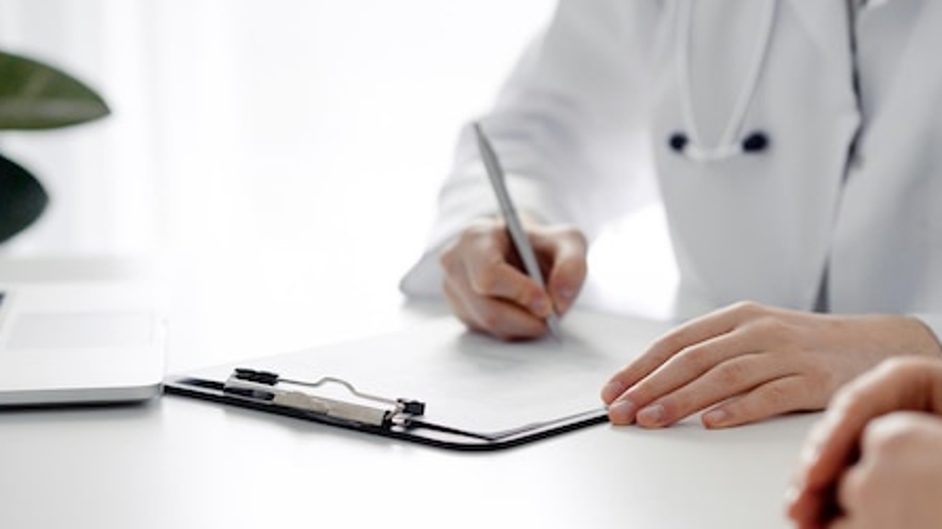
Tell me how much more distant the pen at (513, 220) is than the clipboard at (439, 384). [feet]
0.7 feet.
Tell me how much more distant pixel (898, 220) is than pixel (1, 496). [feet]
1.4 feet.
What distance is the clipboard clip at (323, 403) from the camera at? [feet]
4.1 feet.
